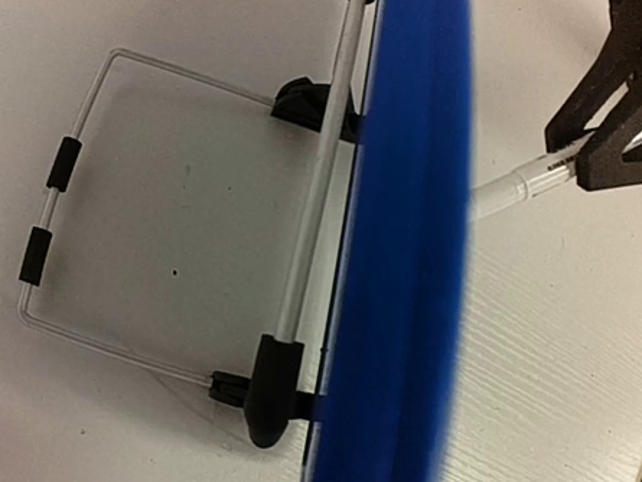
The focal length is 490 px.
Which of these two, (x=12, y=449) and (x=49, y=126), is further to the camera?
(x=49, y=126)

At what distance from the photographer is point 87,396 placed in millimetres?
205

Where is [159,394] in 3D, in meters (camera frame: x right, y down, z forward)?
(-0.076, 0.072, 0.215)

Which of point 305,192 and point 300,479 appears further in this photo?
point 305,192

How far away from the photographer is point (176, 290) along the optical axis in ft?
0.765

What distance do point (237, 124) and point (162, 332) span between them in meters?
0.122

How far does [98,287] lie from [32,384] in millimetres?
58

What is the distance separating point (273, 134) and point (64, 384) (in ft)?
0.570

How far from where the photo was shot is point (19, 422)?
0.191 m

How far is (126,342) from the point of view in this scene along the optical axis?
0.717 feet

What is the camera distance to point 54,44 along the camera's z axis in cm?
25.2

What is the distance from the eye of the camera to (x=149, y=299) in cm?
22.8

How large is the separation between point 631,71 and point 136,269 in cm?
22.8

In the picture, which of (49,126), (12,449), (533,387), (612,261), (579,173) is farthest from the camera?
(612,261)

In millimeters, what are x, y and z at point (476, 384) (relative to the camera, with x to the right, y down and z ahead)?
(89, 81, 262)

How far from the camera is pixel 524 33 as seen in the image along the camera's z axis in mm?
372

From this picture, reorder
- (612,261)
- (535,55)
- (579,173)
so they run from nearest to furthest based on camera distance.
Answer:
(579,173)
(612,261)
(535,55)

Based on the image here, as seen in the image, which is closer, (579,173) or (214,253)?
(579,173)

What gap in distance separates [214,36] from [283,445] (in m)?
0.239

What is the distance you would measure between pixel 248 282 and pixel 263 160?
0.069 metres

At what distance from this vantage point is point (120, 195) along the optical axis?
0.784 ft

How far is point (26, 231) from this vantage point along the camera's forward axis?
0.716 feet

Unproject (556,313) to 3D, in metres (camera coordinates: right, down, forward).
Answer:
(0.153, 0.047, 0.293)
